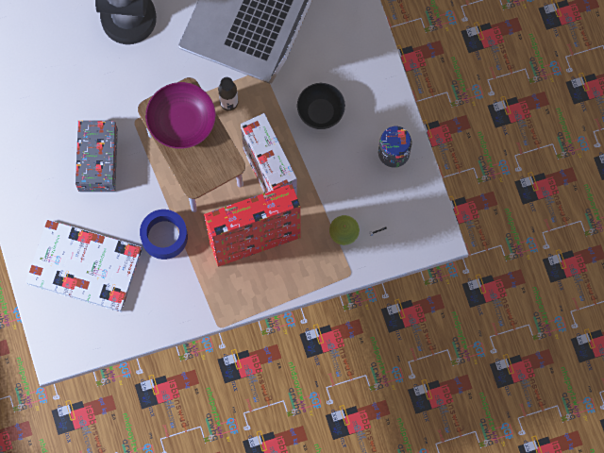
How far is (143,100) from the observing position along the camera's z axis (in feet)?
13.740

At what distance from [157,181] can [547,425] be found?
143.2 cm

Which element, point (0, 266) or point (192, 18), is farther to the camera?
point (0, 266)

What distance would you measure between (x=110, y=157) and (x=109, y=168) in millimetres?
28

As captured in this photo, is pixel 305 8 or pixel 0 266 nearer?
pixel 305 8

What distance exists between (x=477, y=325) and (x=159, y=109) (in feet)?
4.557

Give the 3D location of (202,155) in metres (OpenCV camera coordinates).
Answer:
(-0.225, -0.161, 4.155)

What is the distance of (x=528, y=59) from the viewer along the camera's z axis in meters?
5.359

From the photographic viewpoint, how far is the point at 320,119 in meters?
4.358

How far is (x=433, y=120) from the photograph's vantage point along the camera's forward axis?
5312 millimetres

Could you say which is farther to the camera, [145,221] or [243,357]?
[243,357]

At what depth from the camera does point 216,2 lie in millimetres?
4425

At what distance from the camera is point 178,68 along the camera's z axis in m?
4.395

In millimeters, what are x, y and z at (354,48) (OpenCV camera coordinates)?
(126, -426, 4408)

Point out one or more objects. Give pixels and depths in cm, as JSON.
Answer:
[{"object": "bowl", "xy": [180, 115], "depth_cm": 417.4}, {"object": "bottle", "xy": [227, 94], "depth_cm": 426.3}]

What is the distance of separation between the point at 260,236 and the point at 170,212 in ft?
0.803

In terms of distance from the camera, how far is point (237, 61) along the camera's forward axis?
14.391ft

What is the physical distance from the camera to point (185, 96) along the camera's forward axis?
417.8cm
